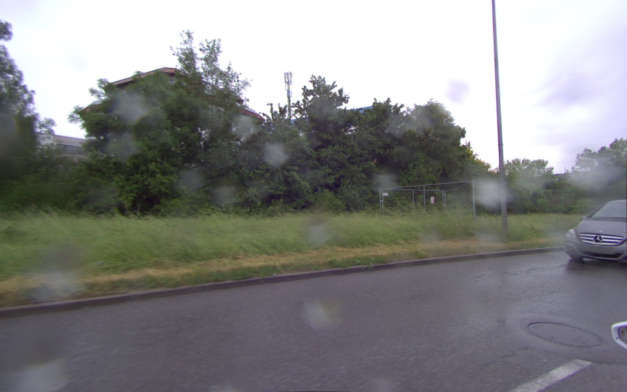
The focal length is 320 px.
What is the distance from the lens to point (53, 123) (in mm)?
19048

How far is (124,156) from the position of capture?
1683 cm

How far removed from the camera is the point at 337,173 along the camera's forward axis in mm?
23454

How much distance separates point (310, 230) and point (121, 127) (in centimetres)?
1583

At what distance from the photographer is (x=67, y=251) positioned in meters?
5.33

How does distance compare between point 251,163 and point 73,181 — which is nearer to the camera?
point 73,181

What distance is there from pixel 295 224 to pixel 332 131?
16.7 meters

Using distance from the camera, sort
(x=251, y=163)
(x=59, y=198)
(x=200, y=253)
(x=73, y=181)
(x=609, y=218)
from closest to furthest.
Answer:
(x=200, y=253), (x=609, y=218), (x=73, y=181), (x=59, y=198), (x=251, y=163)

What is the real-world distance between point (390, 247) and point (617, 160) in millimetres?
58285

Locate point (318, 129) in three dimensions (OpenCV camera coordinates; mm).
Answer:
(203, -5225, 25389)

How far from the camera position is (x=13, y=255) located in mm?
5138

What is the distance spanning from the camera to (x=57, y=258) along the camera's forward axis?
5.25 m

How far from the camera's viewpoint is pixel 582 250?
329 inches

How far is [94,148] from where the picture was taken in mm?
17980

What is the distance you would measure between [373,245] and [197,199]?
12701 mm

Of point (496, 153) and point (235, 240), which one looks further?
point (496, 153)

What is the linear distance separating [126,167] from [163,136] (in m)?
2.36

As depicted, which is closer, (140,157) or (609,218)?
(609,218)

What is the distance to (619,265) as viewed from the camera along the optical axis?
25.3 feet

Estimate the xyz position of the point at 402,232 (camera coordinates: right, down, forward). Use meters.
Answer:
(2.40, 0.90, 8.96)

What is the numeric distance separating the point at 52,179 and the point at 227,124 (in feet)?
36.9

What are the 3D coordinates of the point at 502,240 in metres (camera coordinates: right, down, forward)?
(5.51, 1.20, 9.49)

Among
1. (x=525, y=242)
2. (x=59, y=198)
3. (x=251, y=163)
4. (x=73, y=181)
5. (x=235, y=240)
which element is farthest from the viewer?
(x=251, y=163)
